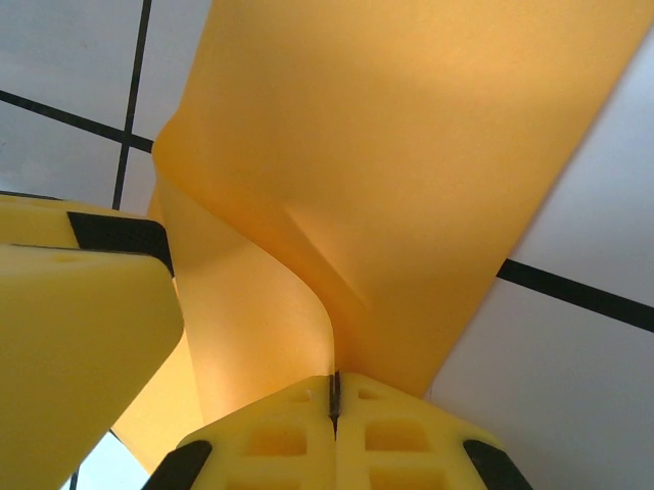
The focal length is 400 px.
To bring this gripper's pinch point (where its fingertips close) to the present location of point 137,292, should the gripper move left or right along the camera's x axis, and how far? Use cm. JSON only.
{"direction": "left", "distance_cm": 3.1}

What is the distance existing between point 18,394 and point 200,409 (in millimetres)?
79

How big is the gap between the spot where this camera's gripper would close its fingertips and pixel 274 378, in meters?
0.018

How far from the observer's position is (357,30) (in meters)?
0.089

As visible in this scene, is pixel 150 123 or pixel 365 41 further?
pixel 150 123

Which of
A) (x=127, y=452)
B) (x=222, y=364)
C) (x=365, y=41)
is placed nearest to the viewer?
(x=365, y=41)

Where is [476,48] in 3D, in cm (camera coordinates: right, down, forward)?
(2.9, -3.9, 7.7)

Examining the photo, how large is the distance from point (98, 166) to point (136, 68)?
3.6cm

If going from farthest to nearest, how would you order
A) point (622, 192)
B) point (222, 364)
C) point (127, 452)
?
point (127, 452), point (222, 364), point (622, 192)

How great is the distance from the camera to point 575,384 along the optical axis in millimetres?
73

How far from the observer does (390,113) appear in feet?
0.284

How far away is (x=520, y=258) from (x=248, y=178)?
6.8 centimetres

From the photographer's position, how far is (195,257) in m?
0.114

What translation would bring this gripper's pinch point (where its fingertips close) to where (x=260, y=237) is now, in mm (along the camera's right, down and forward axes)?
(-19, -38, 11)

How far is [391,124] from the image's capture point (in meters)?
0.087

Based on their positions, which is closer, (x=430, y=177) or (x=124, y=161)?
(x=430, y=177)

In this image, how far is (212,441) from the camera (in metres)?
0.064

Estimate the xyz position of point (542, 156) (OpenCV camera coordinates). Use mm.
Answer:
(39, -17, 73)

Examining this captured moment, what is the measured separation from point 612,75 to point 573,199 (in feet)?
0.070

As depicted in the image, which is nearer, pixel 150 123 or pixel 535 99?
pixel 535 99

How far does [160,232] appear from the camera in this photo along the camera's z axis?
10.4 cm

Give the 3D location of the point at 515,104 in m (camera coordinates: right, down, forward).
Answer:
(0.035, -0.027, 0.075)

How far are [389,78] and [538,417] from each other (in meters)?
0.075

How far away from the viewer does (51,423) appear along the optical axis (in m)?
0.049

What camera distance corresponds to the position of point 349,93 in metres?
0.091

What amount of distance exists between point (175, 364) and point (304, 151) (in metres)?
0.077

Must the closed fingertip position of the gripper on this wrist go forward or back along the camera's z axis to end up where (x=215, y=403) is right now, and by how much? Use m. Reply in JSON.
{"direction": "forward", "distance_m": 0.021}
